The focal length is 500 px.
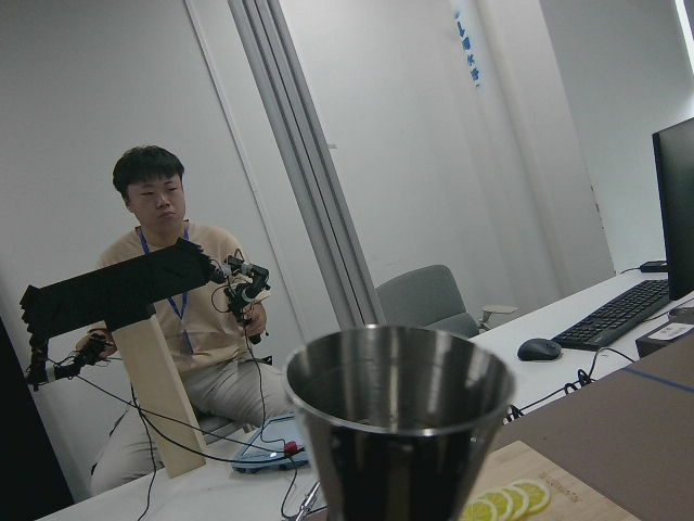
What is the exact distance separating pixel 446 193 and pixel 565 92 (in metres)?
0.838

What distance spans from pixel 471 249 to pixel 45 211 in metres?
2.212

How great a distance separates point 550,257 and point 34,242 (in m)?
2.552

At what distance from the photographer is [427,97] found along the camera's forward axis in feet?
9.379

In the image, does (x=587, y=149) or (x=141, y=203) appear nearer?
(x=141, y=203)

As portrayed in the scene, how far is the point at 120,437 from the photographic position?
1.466m

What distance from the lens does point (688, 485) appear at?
0.540 meters

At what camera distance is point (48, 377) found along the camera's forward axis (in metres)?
1.332

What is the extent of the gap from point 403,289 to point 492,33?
1.404m

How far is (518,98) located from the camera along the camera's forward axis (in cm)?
253.3

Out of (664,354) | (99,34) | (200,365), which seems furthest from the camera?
(99,34)

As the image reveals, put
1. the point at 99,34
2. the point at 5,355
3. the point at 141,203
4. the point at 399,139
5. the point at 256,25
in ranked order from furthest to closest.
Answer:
the point at 399,139
the point at 99,34
the point at 5,355
the point at 141,203
the point at 256,25

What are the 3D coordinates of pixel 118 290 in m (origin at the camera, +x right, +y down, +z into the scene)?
(-0.545, 0.064, 1.200)

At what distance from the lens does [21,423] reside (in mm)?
2209

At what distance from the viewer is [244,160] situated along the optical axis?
2558mm

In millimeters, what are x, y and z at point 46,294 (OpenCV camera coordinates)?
(-700, 73, 1168)

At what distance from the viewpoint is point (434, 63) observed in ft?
9.404

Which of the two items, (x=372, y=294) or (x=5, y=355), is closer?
(x=372, y=294)

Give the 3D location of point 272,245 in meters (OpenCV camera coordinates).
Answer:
(-0.388, -0.091, 2.613)

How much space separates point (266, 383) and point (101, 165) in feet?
4.866

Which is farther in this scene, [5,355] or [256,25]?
[5,355]

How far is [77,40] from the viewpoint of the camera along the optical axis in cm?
234.3

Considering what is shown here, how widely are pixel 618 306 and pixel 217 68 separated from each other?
6.924 feet
